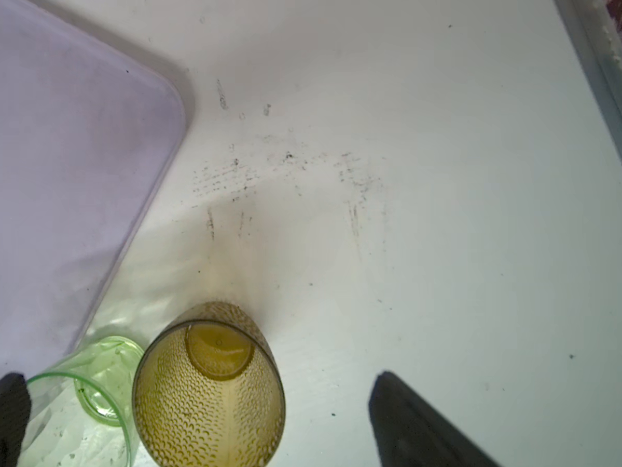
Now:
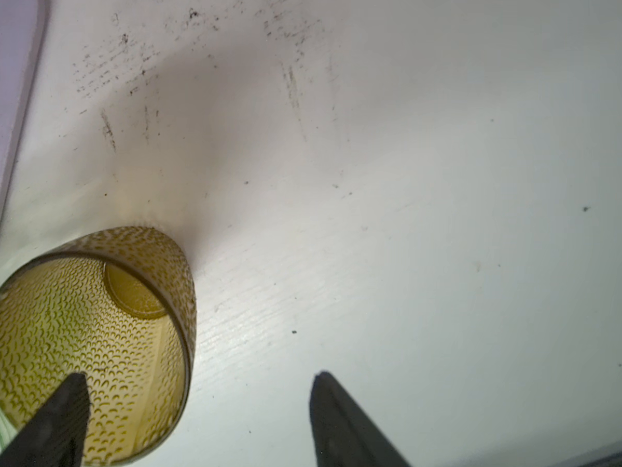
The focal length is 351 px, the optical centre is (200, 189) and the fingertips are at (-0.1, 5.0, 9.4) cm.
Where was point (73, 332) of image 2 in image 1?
[167, 379]
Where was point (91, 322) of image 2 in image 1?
[177, 373]
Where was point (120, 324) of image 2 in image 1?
[194, 379]
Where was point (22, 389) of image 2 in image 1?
[146, 415]
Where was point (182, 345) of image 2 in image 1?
[282, 403]
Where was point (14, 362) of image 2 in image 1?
[144, 392]
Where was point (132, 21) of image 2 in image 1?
[243, 151]
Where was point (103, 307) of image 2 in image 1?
[183, 363]
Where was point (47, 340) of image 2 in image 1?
[155, 381]
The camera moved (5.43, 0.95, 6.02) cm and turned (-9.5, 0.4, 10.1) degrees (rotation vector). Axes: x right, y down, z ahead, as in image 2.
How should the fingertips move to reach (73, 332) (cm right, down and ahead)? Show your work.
In image 1: (167, 379)
Lens distortion: small
With the camera's turn undone = (167, 379) rotated by (9.5, -0.4, -10.1) degrees = (194, 312)
Disparity in x = 194 - 73 = 121 px
Pixels from centre = 194 - 200 = -6 px
Depth = (focal length × move right - pixels from centre × move ahead) / disparity = (351 × 5.43 - (-6) × 6.02) / 121 = (1905.93 - (-36.12)) / 121 = 1942.05 / 121 = 16.1 cm
Right of the camera ≈ -5.8 cm
Down from the camera ≈ 6.2 cm
From the fingertips = (right, down, depth) - fingertips = (-5.8, 6.2, 16.1) - (-0.1, 5.0, 9.4) = (-5.7, 1.2, 6.7) cm
Between the fingers? no
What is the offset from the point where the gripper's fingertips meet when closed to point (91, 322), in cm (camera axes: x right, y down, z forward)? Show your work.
In image 1: (177, 373)
Lens distortion: small
With the camera's turn undone = (177, 373) rotated by (9.5, -0.4, -10.1) degrees = (202, 306)
Disparity in x = 202 - 91 = 111 px
Pixels from centre = 202 - 200 = 2 px
Depth = (focal length × move right - pixels from centre × move ahead) / disparity = (351 × 5.43 - 2 × 6.02) / 111 = (1905.93 - 12.04) / 111 = 1893.89 / 111 = 17.1 cm
Right of the camera ≈ -5.3 cm
Down from the camera ≈ 6.1 cm
From the fingertips = (right, down, depth) - fingertips = (-5.3, 6.1, 17.1) - (-0.1, 5.0, 9.4) = (-5.2, 1.1, 7.7) cm
Between the fingers? no
